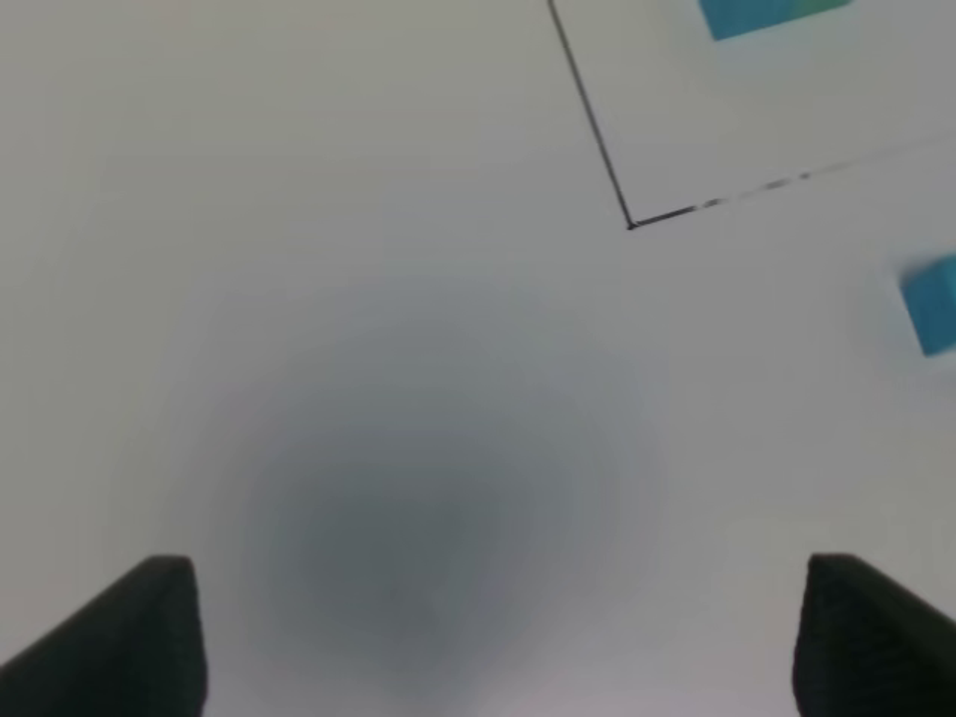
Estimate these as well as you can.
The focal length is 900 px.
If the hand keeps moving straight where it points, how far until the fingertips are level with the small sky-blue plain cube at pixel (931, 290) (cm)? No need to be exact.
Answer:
31
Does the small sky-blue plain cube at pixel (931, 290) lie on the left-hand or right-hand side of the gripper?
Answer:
right
